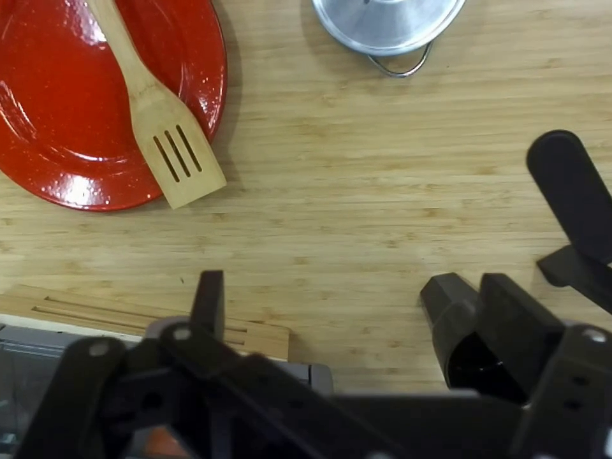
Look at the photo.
What distance is there between the spot at (x=27, y=128) and the spot at (x=174, y=297)? Answer in inches. Number only.
8.7

which one closer to camera, the spot at (x=504, y=240) or the spot at (x=121, y=426)?
spot at (x=121, y=426)

Could you estimate how far the spot at (x=21, y=170) is from the camera? Answer in inches. Number only.
17.2

distance from camera to the spot at (x=262, y=323)? Answer in inches. Number only.
19.7

does the spot at (x=174, y=297) exceed 40 inches in distance from the camera
Answer yes or no.
No.

How much distance separates the camera from the spot at (x=422, y=71)? Answer in inches. Number only.
16.8

From the camera, how far is the spot at (x=27, y=128)? Answer in inches. Number only.
17.0

Measure the spot at (x=21, y=170) to the spot at (x=262, y=323), straight line. Answer in inches. Number only.
11.3

